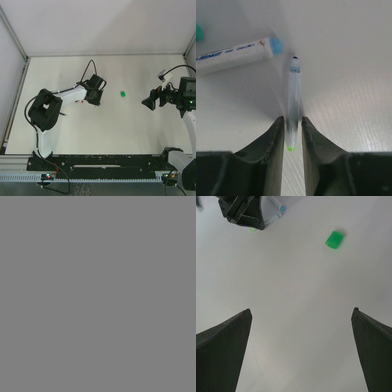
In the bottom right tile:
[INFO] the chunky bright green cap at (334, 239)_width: 2.6 cm
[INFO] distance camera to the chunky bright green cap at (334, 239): 35.0 cm
